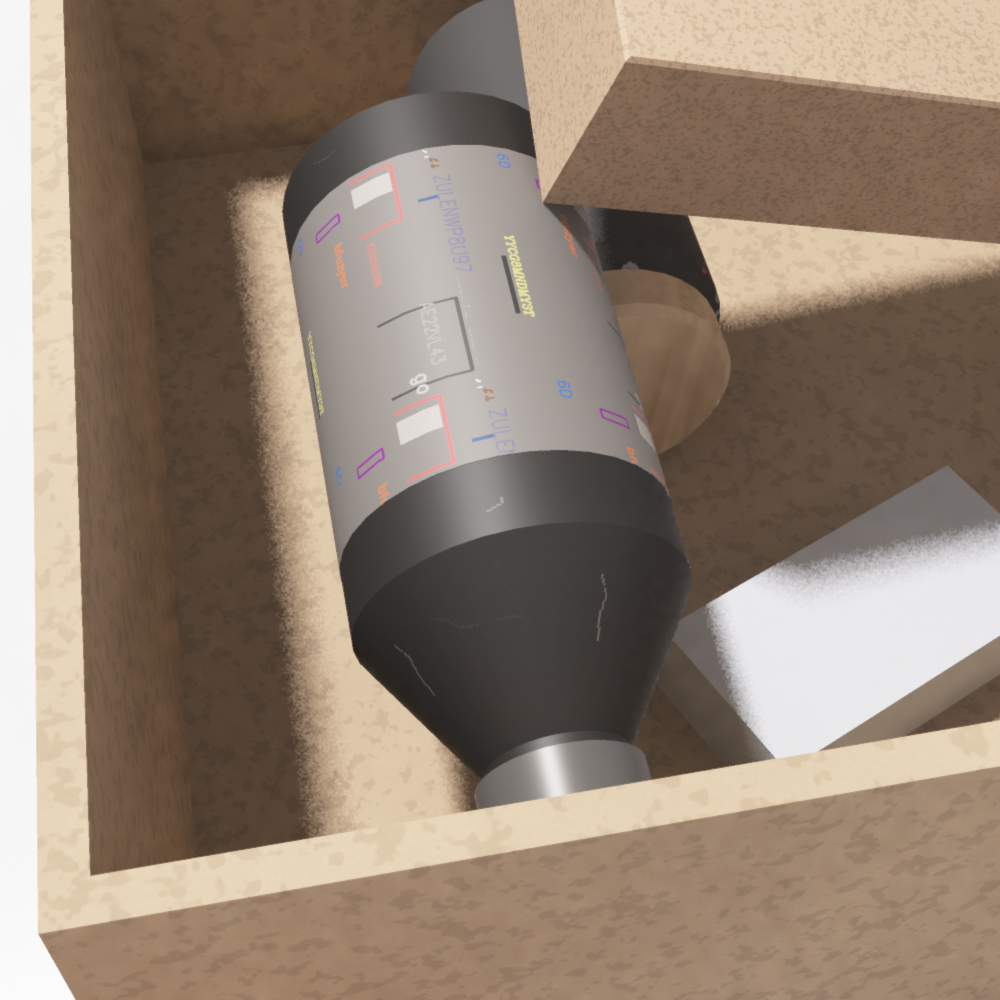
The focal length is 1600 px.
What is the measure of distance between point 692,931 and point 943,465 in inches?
7.62

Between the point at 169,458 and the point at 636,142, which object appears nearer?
the point at 636,142

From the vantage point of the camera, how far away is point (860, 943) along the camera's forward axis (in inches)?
10.24

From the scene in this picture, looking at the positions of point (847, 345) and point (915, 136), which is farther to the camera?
point (847, 345)

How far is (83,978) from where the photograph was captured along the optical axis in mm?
216

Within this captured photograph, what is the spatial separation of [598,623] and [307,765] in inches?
4.26

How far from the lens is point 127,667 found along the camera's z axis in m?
0.27

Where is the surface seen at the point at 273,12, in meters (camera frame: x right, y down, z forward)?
(-0.063, -0.135, 0.443)

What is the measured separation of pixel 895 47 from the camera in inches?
11.60

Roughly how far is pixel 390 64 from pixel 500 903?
0.30 metres

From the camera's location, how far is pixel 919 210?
328 mm

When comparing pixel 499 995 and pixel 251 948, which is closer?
pixel 251 948

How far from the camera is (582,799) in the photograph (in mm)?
215

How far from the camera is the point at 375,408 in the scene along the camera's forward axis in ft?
0.94

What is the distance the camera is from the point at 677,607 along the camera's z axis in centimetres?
28.5

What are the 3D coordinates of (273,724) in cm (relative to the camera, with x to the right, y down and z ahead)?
(-5.0, 5.0, 35.6)

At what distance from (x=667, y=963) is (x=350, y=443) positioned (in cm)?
10.5
